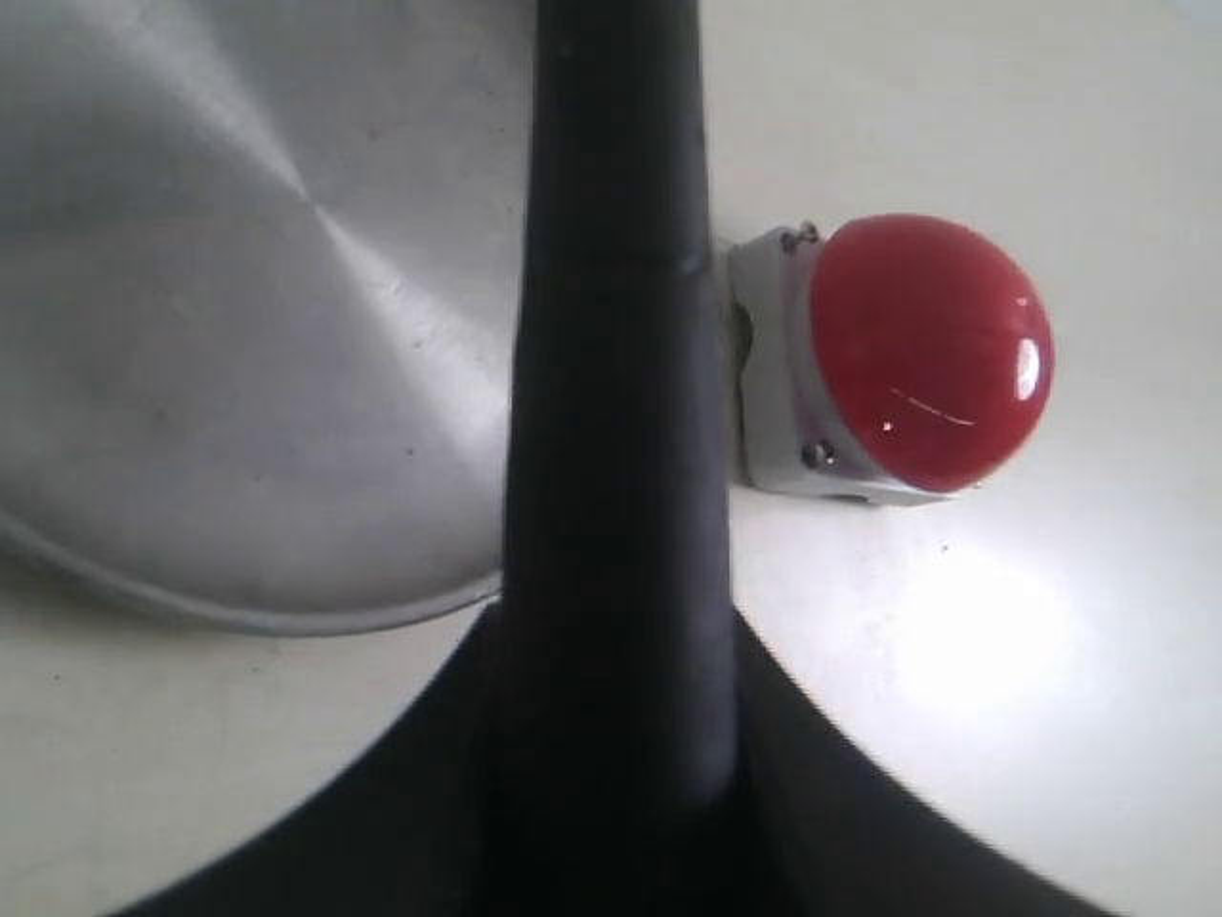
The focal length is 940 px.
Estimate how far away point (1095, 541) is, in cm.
43.2
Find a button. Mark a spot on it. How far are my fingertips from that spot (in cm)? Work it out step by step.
Where the fingertips would meet: pixel (620, 666), depth ≈ 12.0 cm
Button: pixel (927, 348), depth ≈ 26.9 cm
Forward = object depth − fingertip depth = 26.9 − 12.0 = 14.9 cm
Right of the fingertips ≈ 8.9 cm
Down from the fingertips ≈ -5.1 cm
Total distance = √(forward² + right² + down²) = √(14.9² + 8.9² + (-5.1)²) = 18.1 cm
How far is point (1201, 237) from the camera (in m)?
0.595
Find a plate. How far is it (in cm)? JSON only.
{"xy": [230, 344], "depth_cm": 20.6}
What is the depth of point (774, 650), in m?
0.292
